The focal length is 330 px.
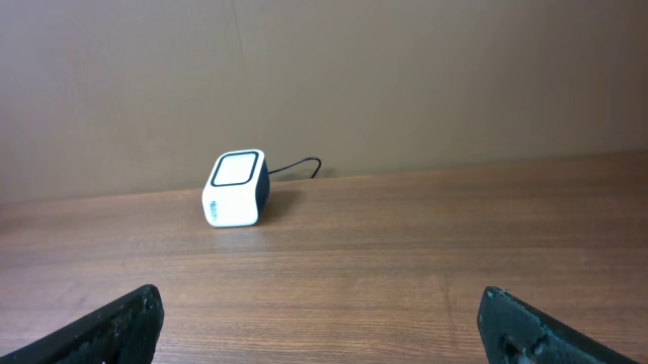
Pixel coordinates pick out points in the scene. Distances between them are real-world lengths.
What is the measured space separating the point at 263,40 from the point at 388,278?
0.44m

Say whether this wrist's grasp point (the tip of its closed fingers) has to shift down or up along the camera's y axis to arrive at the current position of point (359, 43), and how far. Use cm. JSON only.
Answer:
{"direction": "up", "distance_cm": 26.2}

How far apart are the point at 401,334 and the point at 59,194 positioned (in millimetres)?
844

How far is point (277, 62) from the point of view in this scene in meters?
0.57

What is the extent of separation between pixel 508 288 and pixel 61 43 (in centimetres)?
82.1

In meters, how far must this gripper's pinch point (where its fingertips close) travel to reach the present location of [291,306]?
0.28

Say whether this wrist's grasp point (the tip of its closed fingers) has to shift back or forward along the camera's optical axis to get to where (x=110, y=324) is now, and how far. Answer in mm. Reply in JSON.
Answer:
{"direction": "back", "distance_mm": 22}

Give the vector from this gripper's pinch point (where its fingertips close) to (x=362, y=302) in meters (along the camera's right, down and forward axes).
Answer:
(0.044, 0.092, 0.245)

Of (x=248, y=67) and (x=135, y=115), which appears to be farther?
(x=135, y=115)

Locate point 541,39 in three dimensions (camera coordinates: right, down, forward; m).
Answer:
(0.341, -0.219, 0.503)

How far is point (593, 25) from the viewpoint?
0.48 metres

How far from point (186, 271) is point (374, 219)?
0.27 meters

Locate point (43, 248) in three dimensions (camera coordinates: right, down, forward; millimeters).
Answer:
(-479, 116, 560)

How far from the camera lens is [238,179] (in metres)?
0.52

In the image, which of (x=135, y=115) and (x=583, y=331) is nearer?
(x=583, y=331)

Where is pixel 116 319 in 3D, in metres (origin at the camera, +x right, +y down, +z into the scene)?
(-0.047, 0.032, 0.074)

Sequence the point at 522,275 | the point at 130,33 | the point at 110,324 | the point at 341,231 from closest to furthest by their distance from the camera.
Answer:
the point at 110,324
the point at 522,275
the point at 341,231
the point at 130,33

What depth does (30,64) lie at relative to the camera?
0.64 metres

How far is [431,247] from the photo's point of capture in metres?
0.40

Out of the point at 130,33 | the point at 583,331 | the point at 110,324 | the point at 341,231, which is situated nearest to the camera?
the point at 110,324

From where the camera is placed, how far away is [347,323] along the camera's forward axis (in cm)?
31.9

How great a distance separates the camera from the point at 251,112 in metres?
0.62

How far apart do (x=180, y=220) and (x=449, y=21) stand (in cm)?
55.0

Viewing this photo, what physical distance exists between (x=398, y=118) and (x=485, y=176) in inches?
6.95

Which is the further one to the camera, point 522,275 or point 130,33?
point 130,33

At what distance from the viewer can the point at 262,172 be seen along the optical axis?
54.3cm

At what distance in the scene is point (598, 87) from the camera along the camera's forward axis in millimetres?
520
